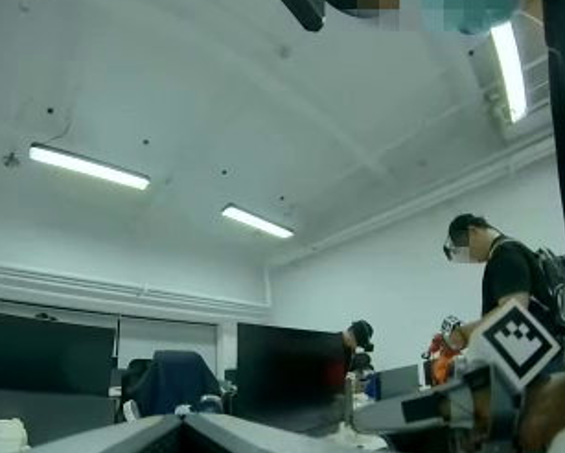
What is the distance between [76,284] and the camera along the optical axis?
8.431ft

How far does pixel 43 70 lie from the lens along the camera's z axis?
1762 millimetres

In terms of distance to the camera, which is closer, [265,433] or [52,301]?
[265,433]

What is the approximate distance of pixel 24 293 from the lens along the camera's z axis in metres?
2.16

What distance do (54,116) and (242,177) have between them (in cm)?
229.3

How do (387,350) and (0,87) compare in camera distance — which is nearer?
(0,87)

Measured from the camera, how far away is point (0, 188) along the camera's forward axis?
2.34 m

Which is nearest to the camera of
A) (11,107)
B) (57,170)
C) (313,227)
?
(11,107)

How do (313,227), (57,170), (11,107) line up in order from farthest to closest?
(313,227), (57,170), (11,107)

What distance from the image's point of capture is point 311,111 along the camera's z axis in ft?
9.36

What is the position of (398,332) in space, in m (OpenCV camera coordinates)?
(1.441, 1.191, 3.329)

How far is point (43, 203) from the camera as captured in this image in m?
2.70

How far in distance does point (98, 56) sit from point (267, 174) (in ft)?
7.54

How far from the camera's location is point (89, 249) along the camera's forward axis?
2.94 metres

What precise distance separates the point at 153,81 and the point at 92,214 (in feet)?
6.66

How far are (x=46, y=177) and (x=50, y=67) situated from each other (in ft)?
4.75

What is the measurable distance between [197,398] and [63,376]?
948 millimetres

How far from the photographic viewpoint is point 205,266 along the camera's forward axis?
4.17 m

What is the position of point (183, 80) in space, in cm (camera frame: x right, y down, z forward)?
(-80.4, -137.0, 235.3)

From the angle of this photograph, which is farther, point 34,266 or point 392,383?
point 34,266

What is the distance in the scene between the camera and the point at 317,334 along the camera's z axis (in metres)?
1.02

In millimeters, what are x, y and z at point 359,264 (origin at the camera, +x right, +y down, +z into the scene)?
(1062, 491, 3988)

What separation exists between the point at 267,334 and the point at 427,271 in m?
3.12
